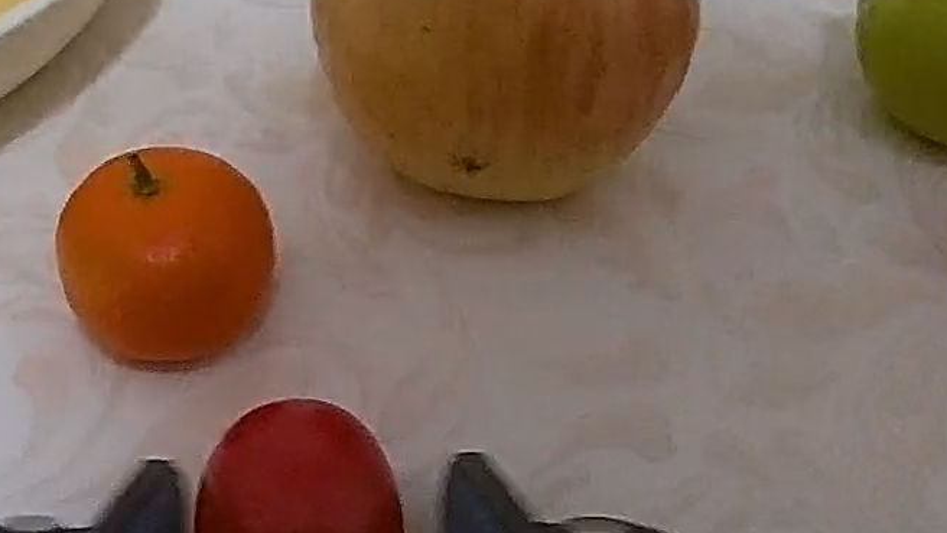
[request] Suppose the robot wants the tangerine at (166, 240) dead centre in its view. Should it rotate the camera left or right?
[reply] left
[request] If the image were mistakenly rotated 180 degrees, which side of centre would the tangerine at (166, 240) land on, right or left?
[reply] right
